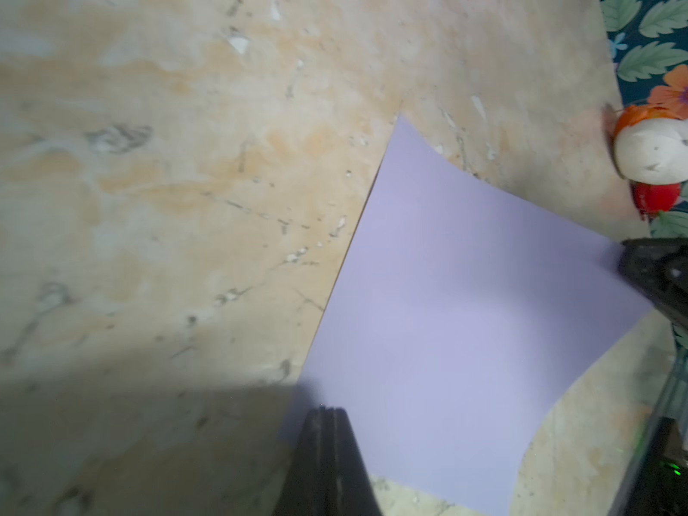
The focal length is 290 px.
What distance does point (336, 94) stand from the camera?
5.00 inches

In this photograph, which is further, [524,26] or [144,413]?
[524,26]

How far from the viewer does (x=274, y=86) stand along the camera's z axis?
0.358 ft

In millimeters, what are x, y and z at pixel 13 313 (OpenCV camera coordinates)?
(-75, 12, 61)

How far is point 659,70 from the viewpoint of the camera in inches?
18.66

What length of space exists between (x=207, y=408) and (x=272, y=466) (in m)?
0.028

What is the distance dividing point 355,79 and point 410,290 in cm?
9.5

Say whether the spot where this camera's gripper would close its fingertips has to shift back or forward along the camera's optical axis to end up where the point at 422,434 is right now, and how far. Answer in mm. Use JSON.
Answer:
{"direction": "forward", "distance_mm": 22}

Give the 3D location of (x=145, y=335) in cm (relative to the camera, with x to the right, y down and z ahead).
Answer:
(-5.4, 2.0, 7.5)

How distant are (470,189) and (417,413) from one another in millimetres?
116

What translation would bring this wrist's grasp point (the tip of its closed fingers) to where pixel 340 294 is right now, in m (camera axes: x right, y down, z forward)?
(0.003, -0.038, 0.017)

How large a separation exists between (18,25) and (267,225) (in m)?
0.077

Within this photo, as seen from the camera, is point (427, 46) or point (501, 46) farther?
point (501, 46)

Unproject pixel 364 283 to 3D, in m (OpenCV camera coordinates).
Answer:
(0.008, 0.010, 0.118)

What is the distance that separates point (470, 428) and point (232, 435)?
0.334ft

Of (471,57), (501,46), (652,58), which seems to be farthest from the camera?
(652,58)

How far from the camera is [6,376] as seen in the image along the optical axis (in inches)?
2.33

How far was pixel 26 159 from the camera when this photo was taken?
2.60 inches

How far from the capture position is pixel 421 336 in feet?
0.401

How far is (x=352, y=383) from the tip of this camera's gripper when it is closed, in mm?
16

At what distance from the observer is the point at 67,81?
0.239 ft

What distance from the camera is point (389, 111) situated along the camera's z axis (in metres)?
0.145

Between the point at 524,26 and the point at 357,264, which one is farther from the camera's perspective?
the point at 524,26

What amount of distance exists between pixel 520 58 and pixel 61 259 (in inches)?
12.97

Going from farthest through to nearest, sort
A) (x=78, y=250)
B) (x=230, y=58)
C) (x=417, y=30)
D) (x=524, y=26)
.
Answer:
(x=524, y=26) → (x=417, y=30) → (x=230, y=58) → (x=78, y=250)

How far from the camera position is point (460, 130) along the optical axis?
0.181m

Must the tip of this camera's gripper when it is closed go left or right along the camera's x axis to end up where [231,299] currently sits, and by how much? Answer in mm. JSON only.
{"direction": "left", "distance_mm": 31}
